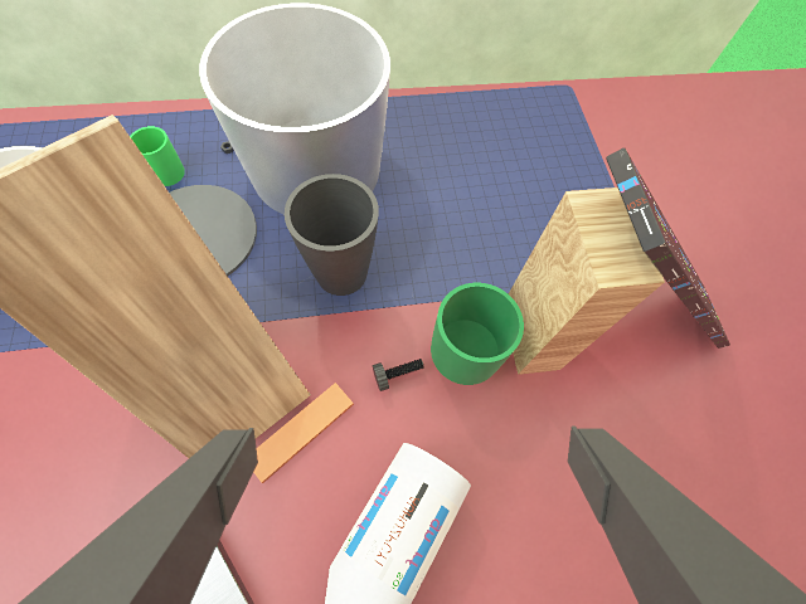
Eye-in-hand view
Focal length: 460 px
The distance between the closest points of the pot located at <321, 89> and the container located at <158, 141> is 53 millimetres.
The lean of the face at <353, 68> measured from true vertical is 4 deg.
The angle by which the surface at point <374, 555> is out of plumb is 75 deg.
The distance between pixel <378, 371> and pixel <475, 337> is 81 millimetres.
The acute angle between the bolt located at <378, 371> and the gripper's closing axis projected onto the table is 19 deg.
